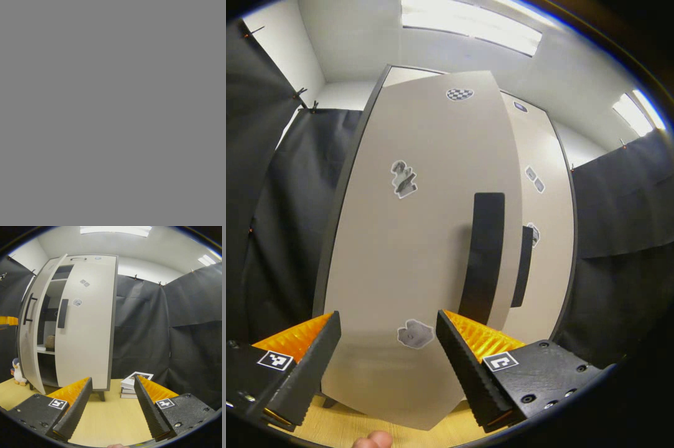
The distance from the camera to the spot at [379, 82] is 337 mm.
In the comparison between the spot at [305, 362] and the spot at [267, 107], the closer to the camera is the spot at [305, 362].
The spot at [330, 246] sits 229 mm from the camera.
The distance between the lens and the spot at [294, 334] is 74 mm.
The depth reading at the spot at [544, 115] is 466 mm.
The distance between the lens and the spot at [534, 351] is 76 mm.
